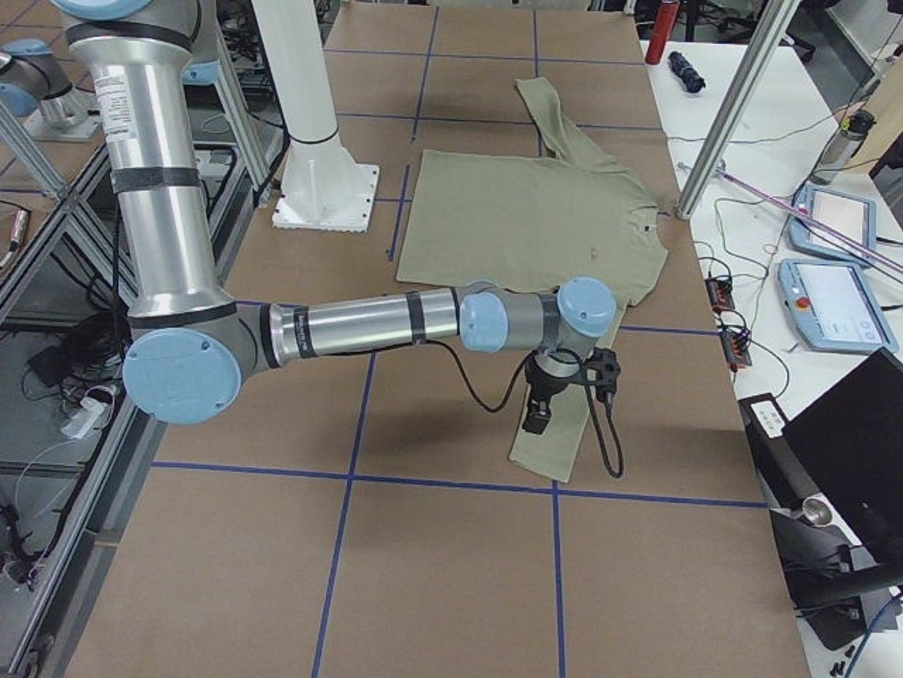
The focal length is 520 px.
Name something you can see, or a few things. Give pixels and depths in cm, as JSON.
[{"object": "red cylinder bottle", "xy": [663, 23], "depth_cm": 197.9}, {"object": "white power strip", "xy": [78, 425], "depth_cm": 184.1}, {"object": "black monitor with stand", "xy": [831, 479], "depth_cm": 92.6}, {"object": "aluminium frame post", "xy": [685, 201], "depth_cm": 138.3}, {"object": "folded dark blue umbrella", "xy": [692, 79], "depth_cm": 197.0}, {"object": "clear water bottle", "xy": [851, 133], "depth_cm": 155.2}]
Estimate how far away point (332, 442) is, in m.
1.063
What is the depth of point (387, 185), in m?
1.518
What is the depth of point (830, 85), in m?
3.433
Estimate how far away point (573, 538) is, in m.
0.957
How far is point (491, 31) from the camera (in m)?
2.061
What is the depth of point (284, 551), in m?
0.944
